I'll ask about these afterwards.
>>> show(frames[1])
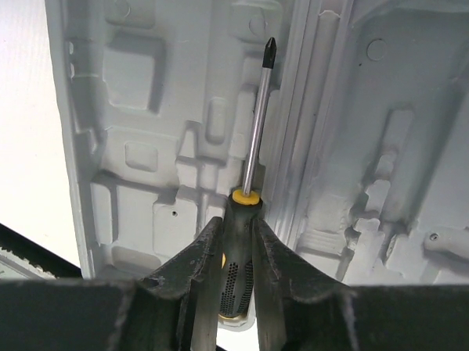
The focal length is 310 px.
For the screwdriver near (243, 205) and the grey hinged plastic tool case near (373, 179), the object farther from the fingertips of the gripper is the grey hinged plastic tool case.
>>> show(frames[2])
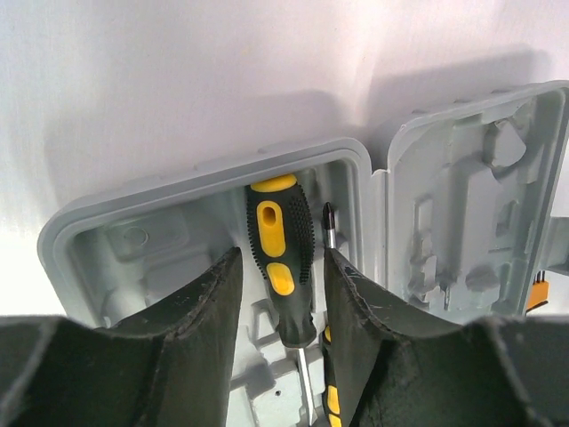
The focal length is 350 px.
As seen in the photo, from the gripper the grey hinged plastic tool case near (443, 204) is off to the right.
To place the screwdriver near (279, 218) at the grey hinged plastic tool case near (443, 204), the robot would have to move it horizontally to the right in the image.
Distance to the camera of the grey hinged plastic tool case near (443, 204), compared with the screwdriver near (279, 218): farther.
